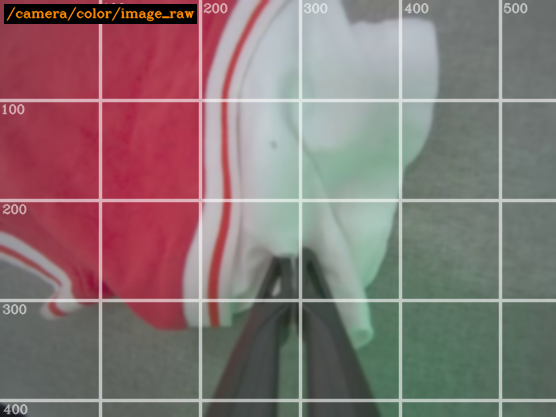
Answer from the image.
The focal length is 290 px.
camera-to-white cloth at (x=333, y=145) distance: 4.5 inches.
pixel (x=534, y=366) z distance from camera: 4.3 inches.
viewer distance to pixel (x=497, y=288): 4.5 inches.
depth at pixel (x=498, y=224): 4.5 inches.
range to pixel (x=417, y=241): 4.8 inches.
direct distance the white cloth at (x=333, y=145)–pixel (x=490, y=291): 3.5 inches.
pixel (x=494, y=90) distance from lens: 4.6 inches.
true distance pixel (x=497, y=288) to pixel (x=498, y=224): 1.0 inches.
